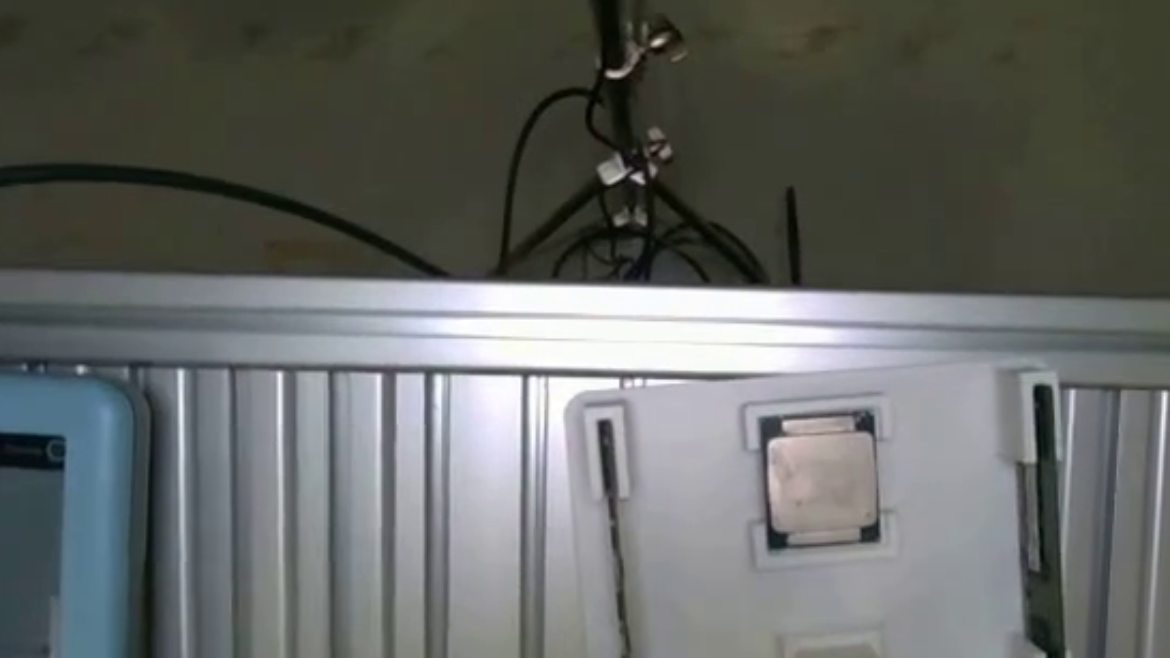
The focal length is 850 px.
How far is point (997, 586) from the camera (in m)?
0.345
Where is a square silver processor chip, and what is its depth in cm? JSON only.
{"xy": [821, 455], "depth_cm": 32.6}
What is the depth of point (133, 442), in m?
0.309
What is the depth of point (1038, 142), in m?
1.214
